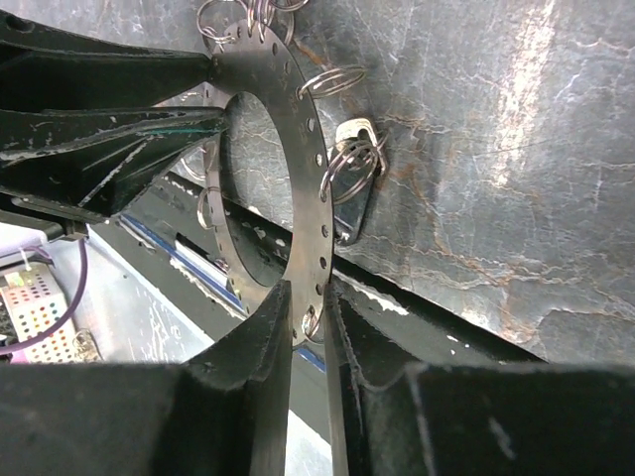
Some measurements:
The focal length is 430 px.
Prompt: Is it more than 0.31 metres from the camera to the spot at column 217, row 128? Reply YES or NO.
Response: NO

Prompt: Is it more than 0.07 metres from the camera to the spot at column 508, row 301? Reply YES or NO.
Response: YES

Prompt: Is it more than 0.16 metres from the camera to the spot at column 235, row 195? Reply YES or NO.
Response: YES

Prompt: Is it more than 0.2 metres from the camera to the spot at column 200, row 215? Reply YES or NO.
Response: YES

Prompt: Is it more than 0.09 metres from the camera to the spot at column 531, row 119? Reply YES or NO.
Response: YES

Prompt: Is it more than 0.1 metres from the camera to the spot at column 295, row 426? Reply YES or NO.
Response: YES

